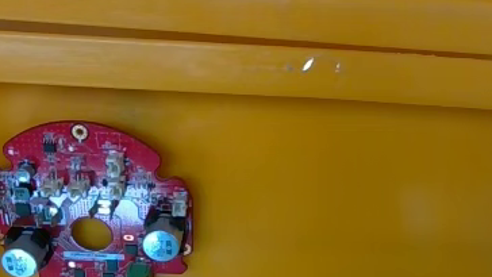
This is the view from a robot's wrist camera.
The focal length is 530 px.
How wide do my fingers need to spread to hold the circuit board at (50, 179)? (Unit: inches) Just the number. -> 3.5
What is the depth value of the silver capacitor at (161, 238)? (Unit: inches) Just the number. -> 8.7
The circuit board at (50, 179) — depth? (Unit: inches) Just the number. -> 8.8
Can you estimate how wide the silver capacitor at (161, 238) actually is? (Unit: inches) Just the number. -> 0.7
